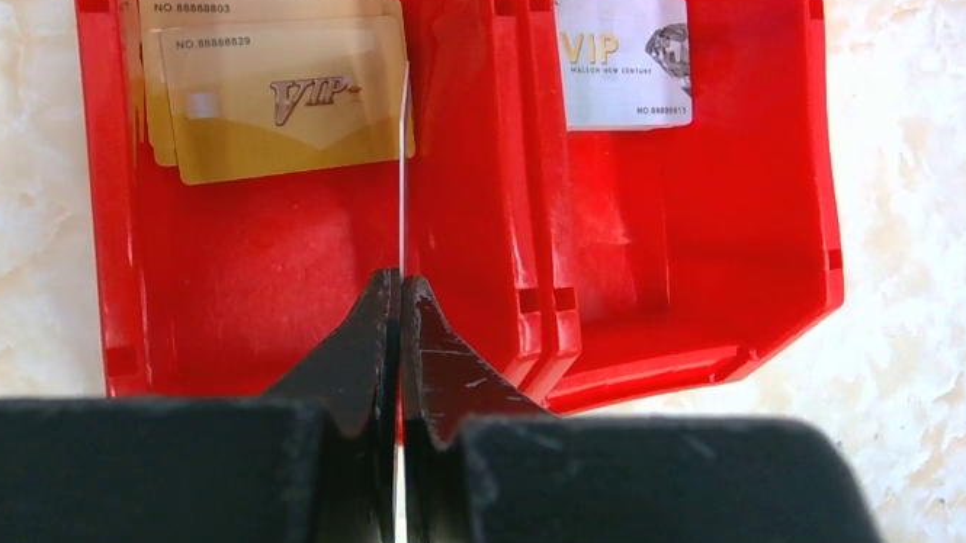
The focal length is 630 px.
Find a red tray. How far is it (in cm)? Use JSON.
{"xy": [684, 225], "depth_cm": 27.8}
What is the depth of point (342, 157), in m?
0.231
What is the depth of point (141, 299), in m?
0.158
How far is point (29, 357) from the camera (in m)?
0.218
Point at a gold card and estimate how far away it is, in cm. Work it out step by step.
Position in the image: (286, 87)
Opposite edges: (170, 108), (403, 80)
Apparent size = sqrt((403 - 170)**2 + (108 - 80)**2) = 235 px
Actual size ~ 8.3 cm
Distance = focal length * actual size / apparent size = 630 * 8.3 / 235 = 22.3 cm
